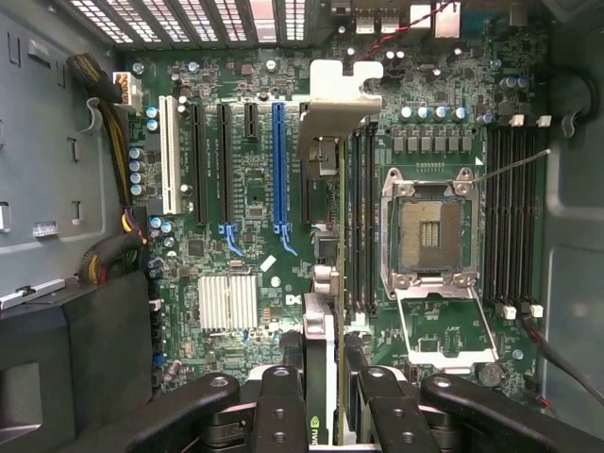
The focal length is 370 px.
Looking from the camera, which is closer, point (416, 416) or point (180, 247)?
point (416, 416)

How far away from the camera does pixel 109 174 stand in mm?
268

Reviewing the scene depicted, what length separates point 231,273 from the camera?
289 mm

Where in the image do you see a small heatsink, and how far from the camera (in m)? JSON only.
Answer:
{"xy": [228, 302], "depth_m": 0.288}

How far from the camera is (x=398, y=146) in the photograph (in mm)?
281

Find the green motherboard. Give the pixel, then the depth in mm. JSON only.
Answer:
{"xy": [255, 188], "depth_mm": 286}

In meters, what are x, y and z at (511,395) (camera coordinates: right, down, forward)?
(0.173, 0.135, 0.302)

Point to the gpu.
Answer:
(319, 325)

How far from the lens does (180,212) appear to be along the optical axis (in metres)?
0.283

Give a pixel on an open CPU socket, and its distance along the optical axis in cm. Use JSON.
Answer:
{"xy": [426, 226], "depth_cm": 28.8}

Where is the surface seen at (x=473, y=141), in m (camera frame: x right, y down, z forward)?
(0.133, -0.070, 0.285)

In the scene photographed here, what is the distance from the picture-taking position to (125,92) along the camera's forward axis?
255 mm

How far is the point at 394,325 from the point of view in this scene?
0.970 feet

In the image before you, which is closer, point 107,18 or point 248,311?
point 107,18

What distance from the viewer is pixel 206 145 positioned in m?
0.283

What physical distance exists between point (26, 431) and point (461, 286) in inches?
11.00

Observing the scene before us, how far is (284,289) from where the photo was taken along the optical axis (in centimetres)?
29.2

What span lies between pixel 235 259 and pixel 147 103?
0.445 ft

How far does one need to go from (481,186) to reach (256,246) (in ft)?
0.596

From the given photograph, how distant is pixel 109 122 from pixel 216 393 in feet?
0.753

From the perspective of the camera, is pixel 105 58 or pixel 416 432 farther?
pixel 105 58
